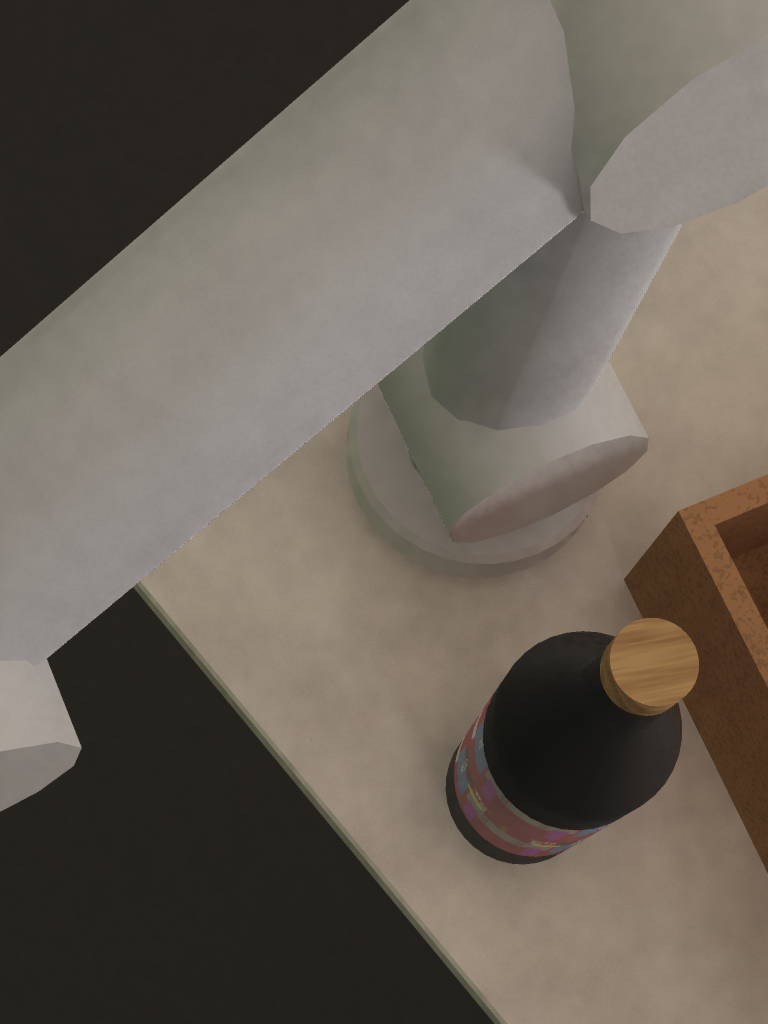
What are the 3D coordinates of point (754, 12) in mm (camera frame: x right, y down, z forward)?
(94, -127, 406)

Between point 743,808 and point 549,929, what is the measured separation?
116mm

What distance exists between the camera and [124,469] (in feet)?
1.513

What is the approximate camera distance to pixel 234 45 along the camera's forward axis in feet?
6.622

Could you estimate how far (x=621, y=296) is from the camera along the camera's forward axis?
0.599 meters

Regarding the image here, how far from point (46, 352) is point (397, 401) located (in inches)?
12.07

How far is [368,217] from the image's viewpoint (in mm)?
445

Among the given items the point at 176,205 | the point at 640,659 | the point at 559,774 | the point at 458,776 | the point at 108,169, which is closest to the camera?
the point at 176,205

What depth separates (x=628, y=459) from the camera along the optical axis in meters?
0.769

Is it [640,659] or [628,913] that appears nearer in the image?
[640,659]

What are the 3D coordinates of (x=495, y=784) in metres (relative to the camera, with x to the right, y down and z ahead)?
(0.047, 0.114, 0.665)

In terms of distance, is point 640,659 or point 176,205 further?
point 640,659

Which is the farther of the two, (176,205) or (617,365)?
(617,365)

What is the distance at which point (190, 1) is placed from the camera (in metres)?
2.034

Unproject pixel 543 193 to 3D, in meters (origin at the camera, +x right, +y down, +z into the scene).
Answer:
(0.045, -0.090, 0.453)

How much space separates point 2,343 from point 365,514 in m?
1.135

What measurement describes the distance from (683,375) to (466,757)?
28.2 centimetres

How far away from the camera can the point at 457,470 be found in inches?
28.68

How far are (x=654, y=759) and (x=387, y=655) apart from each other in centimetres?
24.5

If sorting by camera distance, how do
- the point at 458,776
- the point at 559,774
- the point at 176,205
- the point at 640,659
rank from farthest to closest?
the point at 458,776, the point at 559,774, the point at 640,659, the point at 176,205

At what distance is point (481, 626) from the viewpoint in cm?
83.9

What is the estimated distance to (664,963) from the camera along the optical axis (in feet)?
2.600

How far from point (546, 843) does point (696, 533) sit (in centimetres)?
15.7
